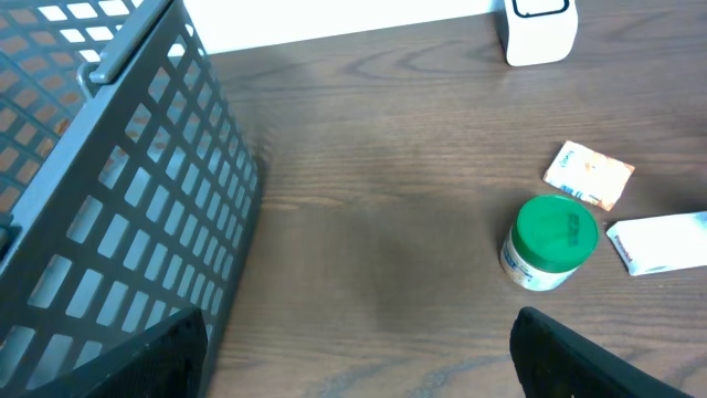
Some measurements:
If someone pokes the left side of the green-lidded jar from the camera's perspective, does it slide closer or farther with respect to the long white package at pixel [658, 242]?

closer

Suppose the arm on whichever side of the frame is closer handles the green-lidded jar. Is that the right-side arm?

yes

